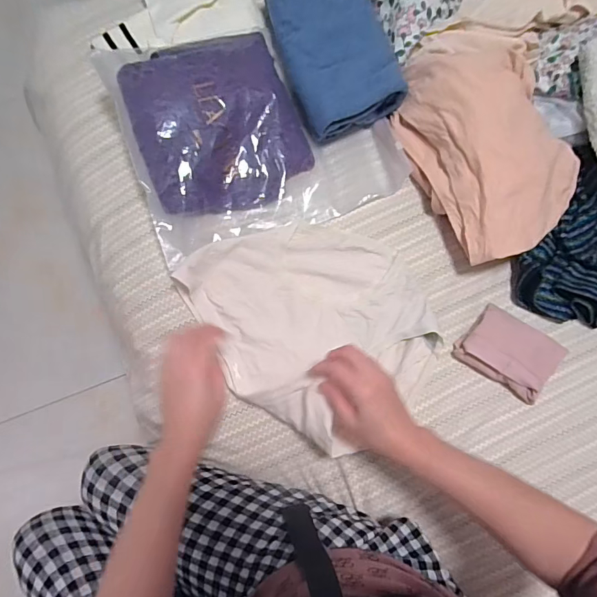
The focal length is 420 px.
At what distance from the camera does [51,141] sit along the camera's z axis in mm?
698

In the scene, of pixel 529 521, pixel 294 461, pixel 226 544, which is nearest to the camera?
pixel 529 521

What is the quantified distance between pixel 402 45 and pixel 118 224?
0.490 metres

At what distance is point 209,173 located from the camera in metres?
0.586

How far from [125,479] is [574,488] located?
600 mm

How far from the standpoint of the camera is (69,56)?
0.658 metres

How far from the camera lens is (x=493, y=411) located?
22.52 inches

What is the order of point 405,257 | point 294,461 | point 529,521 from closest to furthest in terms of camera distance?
point 529,521 → point 294,461 → point 405,257

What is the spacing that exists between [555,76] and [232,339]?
1.877 ft

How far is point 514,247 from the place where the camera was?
568mm

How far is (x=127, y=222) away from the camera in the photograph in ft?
2.047

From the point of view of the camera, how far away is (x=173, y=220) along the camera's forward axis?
1.882ft

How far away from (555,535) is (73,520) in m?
0.570

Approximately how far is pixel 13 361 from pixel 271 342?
778mm

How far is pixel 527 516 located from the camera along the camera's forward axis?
38.1 cm

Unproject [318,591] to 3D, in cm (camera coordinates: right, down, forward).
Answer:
(2.0, 29.0, 38.9)

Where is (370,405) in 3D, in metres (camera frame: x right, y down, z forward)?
(0.078, 0.117, 0.444)

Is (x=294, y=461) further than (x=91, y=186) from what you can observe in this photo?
No

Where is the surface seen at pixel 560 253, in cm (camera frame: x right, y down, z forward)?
(38.3, -6.4, 62.0)

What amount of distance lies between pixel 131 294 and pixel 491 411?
1.754 feet

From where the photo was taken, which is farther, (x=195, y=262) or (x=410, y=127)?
(x=410, y=127)

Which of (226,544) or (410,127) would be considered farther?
(410,127)

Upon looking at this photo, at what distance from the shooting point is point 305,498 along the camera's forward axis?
52.9 cm
